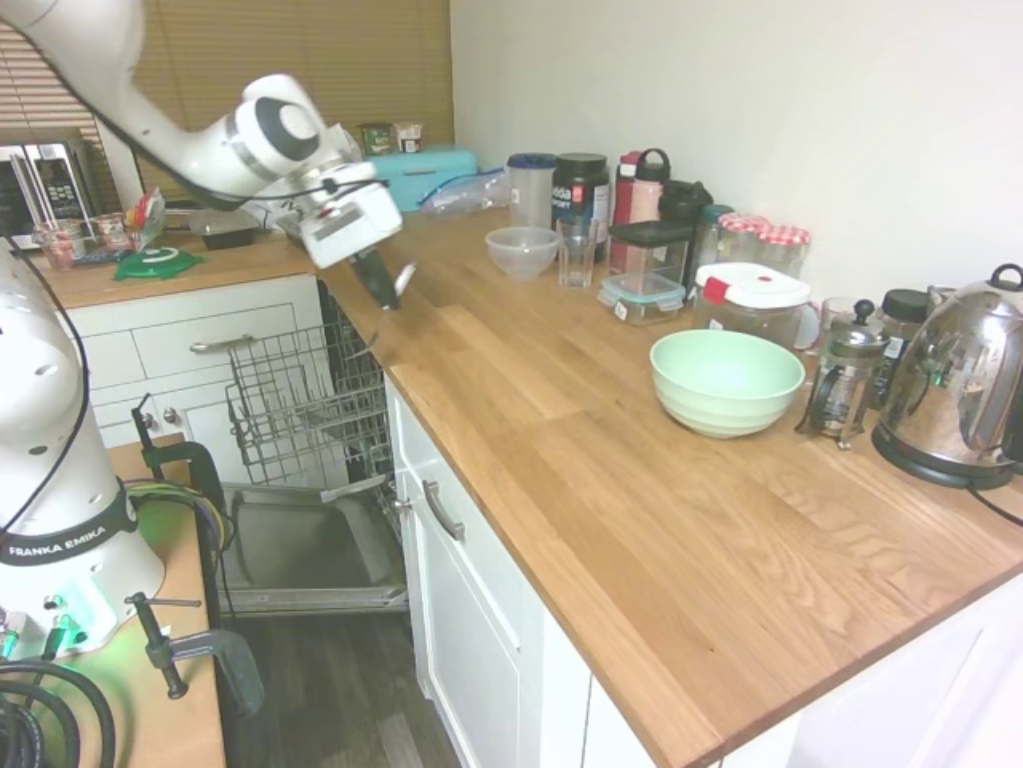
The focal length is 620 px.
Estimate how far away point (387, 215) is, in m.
0.86
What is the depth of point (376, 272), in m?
0.94
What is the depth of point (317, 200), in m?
0.87
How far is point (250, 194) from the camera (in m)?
0.83
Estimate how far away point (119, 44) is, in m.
0.61
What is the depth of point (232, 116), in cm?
77.4
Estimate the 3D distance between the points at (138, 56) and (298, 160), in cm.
20.2
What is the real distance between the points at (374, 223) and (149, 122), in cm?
28.3
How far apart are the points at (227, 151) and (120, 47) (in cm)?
17.2
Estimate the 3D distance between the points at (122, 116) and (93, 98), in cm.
3.4
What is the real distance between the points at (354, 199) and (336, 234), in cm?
9.5
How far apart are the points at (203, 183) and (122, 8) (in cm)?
22.9
